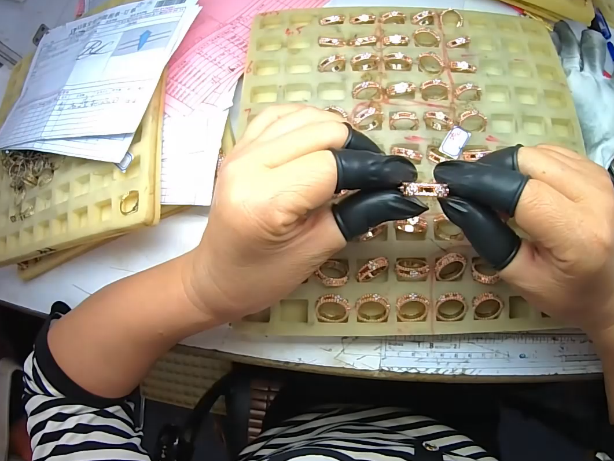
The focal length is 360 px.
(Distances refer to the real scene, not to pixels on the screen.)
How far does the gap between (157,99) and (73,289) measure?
0.18 m

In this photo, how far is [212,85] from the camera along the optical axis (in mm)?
254

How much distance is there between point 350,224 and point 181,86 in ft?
0.61

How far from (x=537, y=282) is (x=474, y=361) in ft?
0.33

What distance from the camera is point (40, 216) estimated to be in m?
0.24

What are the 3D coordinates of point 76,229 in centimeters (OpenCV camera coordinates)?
(-17.4, -0.5, 22.8)

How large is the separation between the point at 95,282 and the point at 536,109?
1.250 feet

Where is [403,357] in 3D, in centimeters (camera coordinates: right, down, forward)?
(6.4, 8.4, 22.0)

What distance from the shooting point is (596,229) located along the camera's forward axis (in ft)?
0.35

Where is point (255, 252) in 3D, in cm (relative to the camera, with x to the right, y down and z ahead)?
(-2.1, 0.9, 14.7)

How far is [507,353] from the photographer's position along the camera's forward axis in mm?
207

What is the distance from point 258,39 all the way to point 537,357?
324mm

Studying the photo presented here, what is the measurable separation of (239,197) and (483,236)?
4.16 inches

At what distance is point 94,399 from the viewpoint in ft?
0.69

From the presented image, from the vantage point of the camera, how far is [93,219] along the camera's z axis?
0.23 meters

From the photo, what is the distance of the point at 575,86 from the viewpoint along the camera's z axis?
0.21 metres

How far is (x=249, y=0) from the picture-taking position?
28.6 centimetres

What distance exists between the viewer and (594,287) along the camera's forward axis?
0.377 ft
